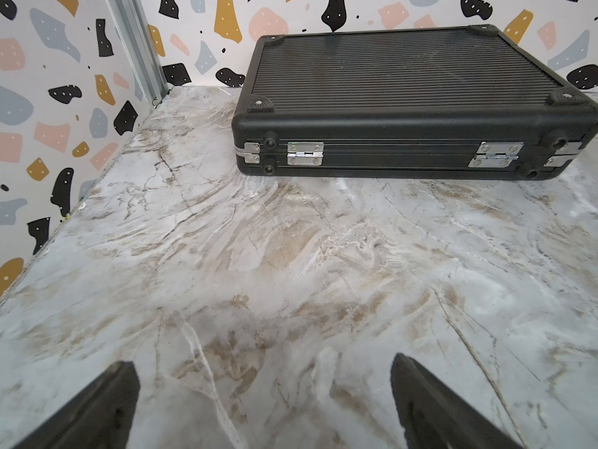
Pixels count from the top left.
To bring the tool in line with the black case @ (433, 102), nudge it right.
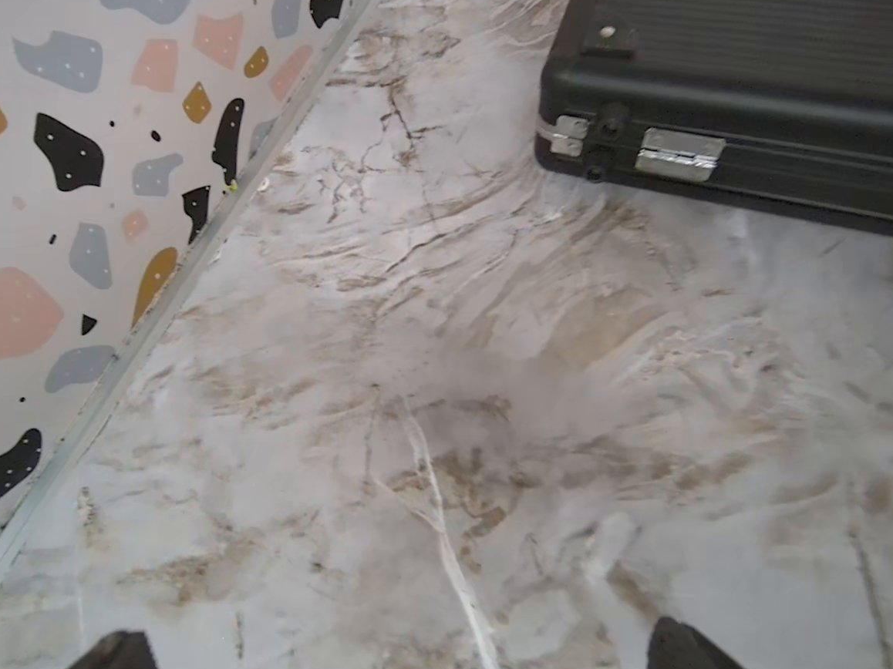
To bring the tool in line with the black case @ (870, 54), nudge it right.
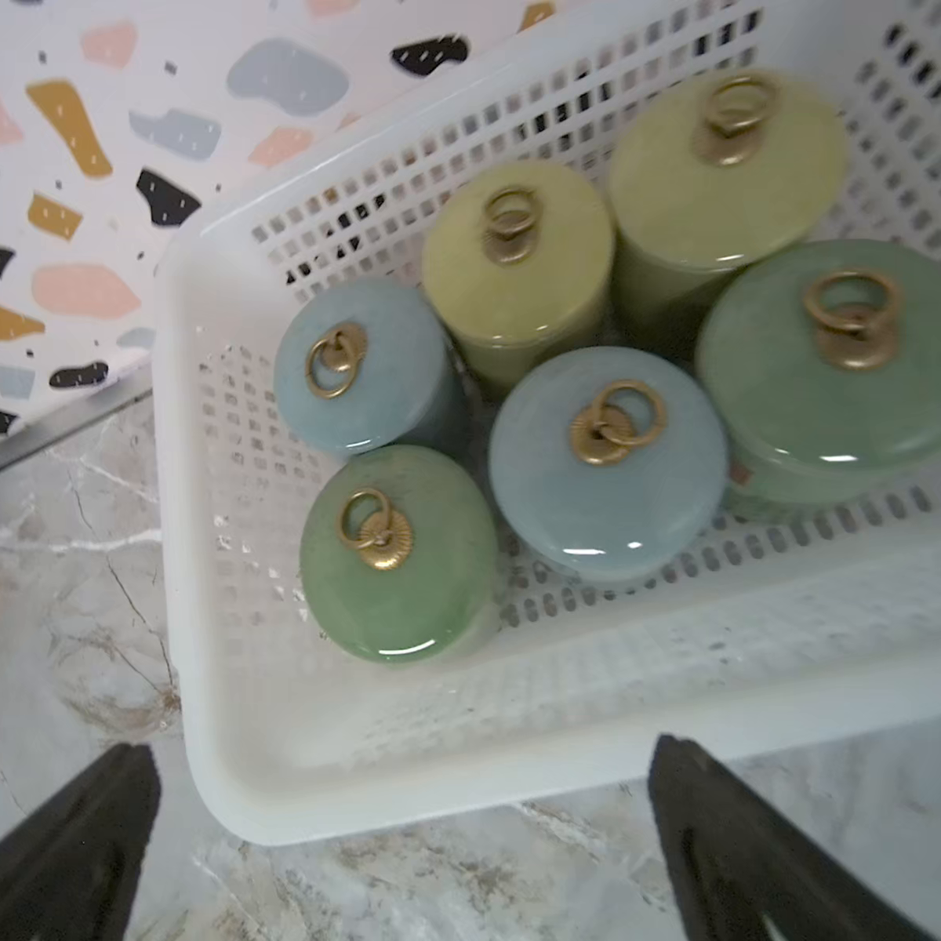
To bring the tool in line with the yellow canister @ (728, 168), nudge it right.
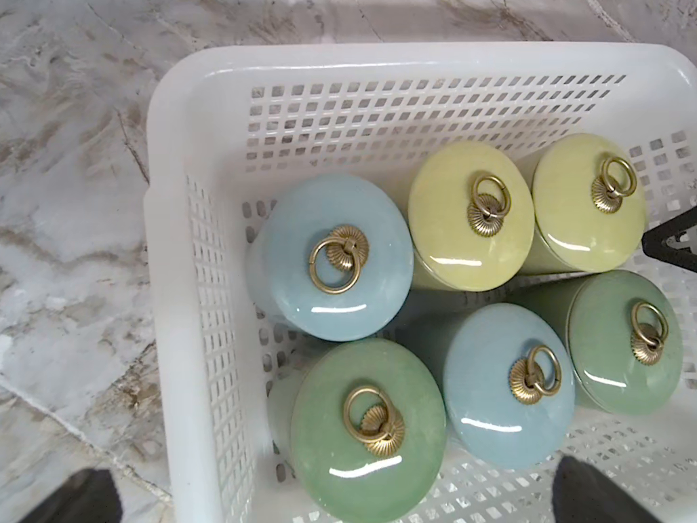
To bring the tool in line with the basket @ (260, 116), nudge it left.
